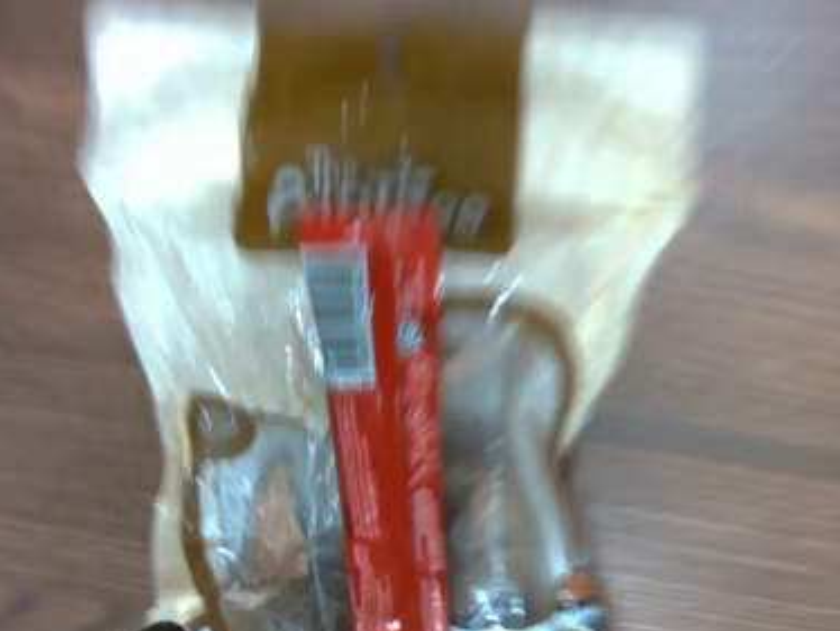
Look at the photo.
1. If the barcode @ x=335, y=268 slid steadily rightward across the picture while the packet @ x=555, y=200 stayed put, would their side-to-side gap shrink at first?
yes
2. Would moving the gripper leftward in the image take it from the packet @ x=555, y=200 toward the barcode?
yes
